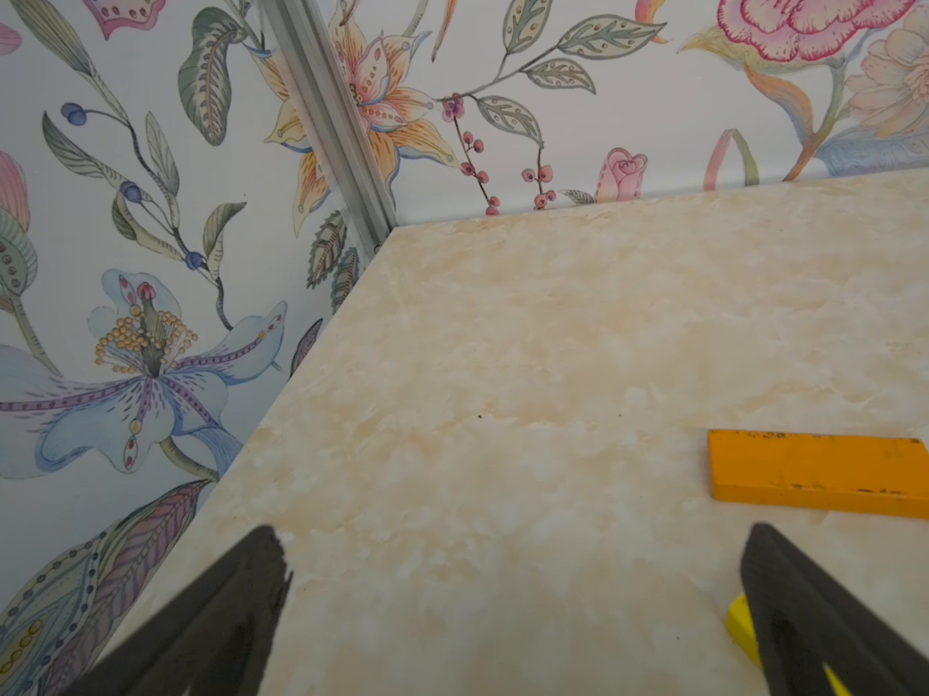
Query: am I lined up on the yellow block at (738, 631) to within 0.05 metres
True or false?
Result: False
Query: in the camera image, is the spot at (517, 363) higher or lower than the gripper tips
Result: Higher
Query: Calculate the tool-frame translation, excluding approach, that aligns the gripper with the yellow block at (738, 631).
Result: 0.080 metres right / 0.092 metres down
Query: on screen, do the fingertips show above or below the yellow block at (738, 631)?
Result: Above
